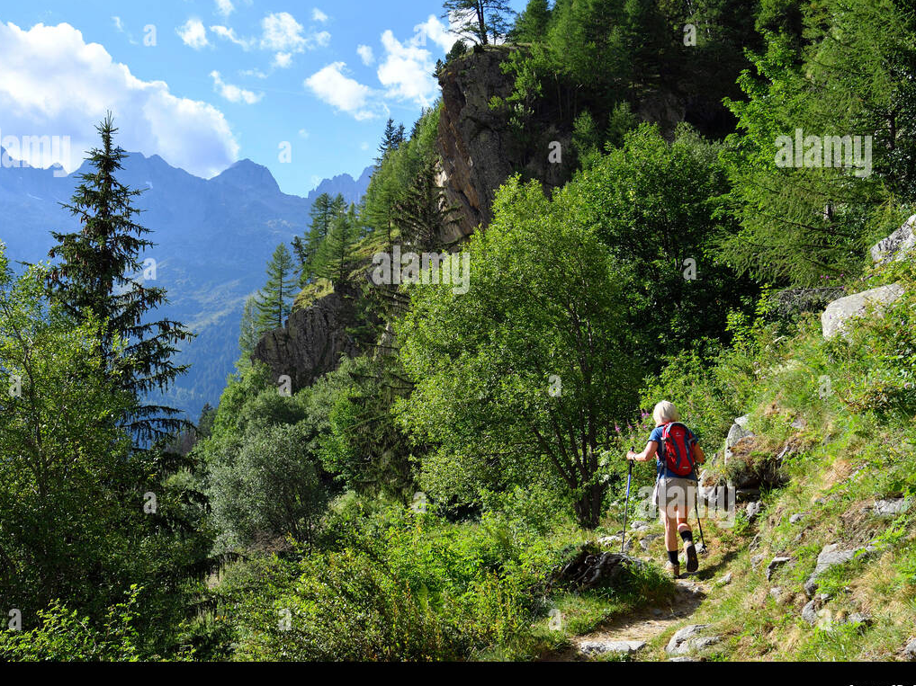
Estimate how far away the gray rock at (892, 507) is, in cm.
551.6
